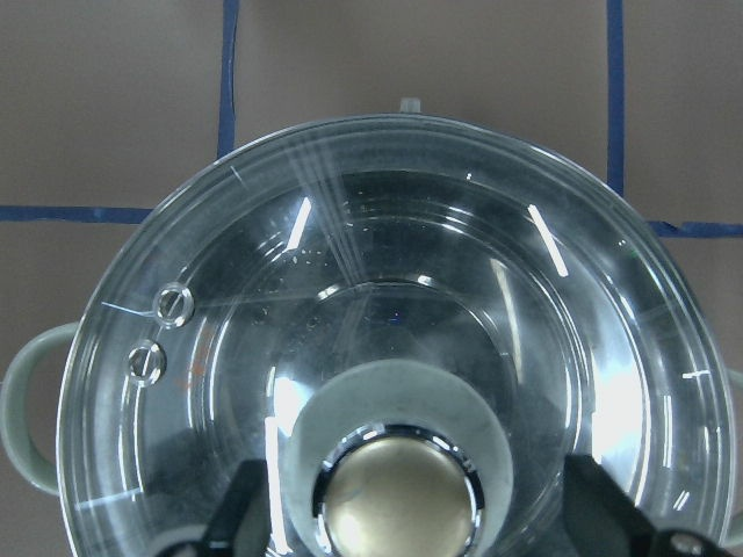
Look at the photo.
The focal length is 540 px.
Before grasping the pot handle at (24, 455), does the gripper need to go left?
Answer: Yep
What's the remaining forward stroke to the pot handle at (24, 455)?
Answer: About 4.7 cm
